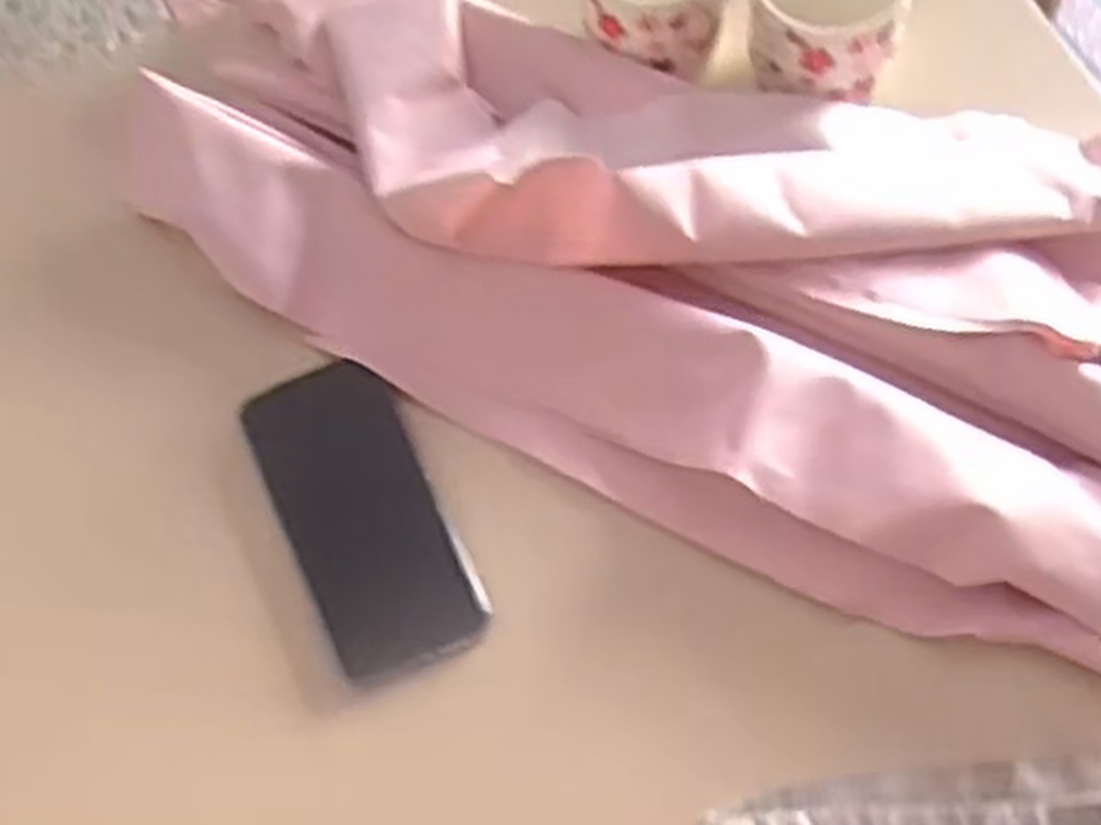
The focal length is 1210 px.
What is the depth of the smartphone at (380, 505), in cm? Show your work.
Opposite edges: (303, 374), (428, 667)
Real size parallel to the image plane ≈ 16.3 cm
Size in pixels = √((428 - 303)² + (667 - 374)²) = 319 px
Distance = focal length × real size / size in pixels = 1210 × 16.3 / 319 = 61.8 cm
